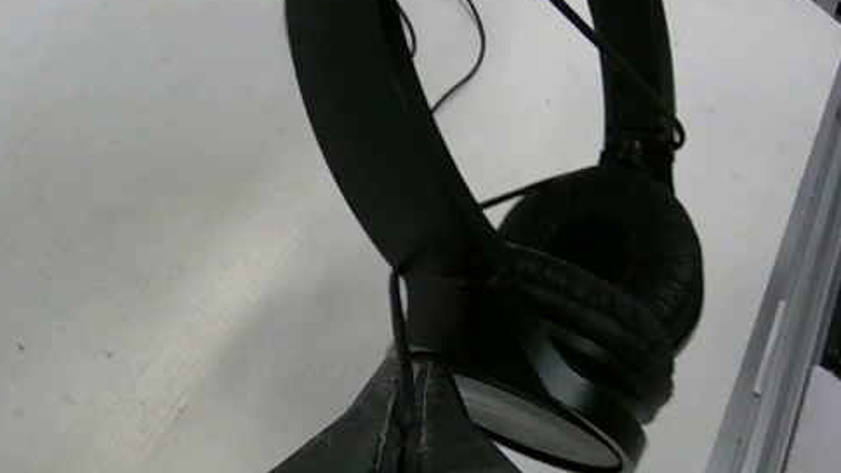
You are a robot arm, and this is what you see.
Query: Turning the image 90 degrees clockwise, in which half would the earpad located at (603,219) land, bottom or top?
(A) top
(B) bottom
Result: B
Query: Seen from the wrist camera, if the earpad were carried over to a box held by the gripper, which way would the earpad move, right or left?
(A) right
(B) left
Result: B
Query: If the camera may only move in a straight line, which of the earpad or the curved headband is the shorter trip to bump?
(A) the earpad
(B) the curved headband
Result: B
